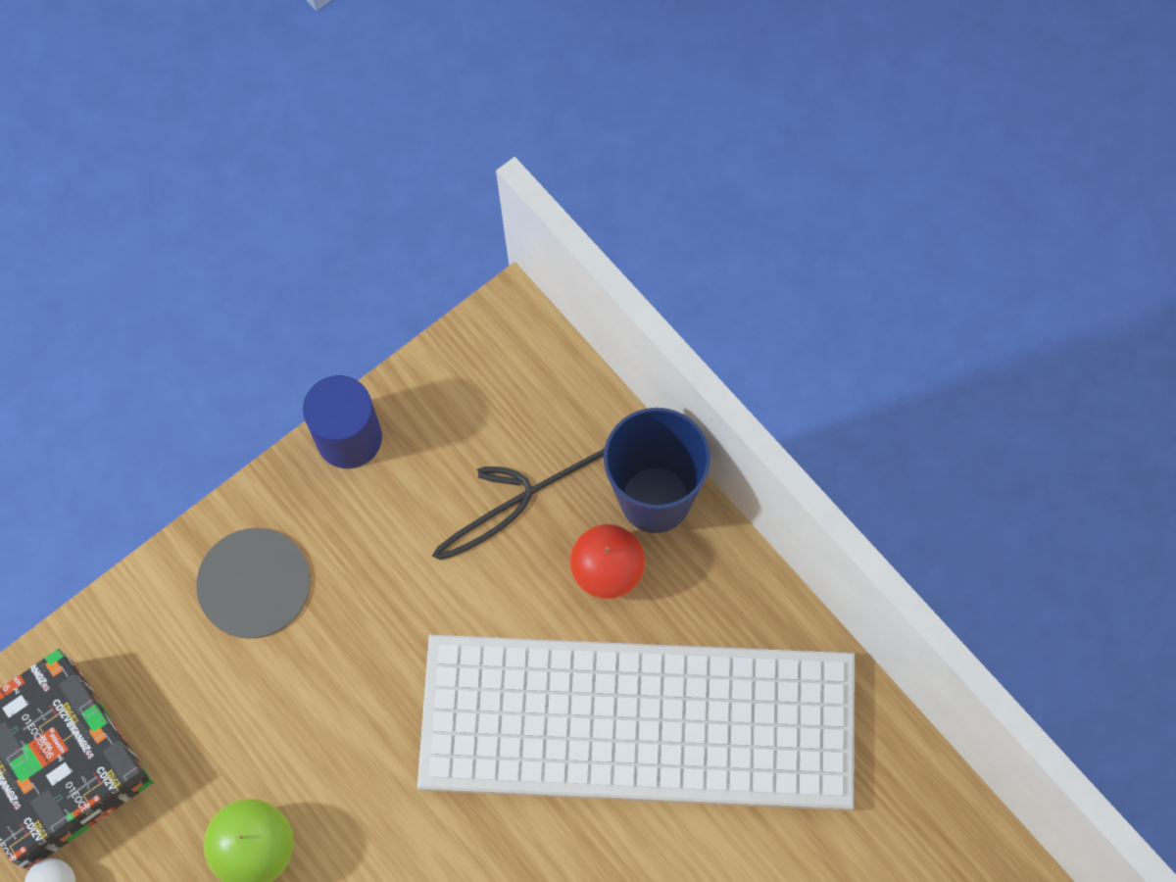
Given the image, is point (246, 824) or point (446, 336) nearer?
point (246, 824)

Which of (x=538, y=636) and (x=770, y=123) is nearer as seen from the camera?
(x=538, y=636)

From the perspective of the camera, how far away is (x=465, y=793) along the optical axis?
1.68 meters

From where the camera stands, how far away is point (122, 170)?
283.1cm

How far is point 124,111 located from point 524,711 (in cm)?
148.9

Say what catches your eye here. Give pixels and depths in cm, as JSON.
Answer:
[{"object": "box", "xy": [58, 760], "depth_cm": 164.4}, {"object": "cylinder", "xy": [342, 421], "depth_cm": 171.0}]

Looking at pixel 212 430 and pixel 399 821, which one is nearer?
pixel 399 821

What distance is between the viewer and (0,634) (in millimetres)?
2612

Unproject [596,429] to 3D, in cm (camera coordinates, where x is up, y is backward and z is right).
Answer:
(1.0, -178.5, 0.7)

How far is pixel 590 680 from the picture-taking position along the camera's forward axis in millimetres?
1692

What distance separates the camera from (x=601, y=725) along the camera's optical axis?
1680 mm

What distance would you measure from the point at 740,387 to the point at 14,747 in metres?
1.29

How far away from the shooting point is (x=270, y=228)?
2796 millimetres

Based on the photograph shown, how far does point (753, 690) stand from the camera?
66.53 inches

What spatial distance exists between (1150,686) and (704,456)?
3.679 ft

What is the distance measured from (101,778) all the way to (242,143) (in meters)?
1.39

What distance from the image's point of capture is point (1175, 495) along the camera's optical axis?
264.1 centimetres

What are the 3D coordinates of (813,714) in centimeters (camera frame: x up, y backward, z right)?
(-22.7, -167.9, 18.7)
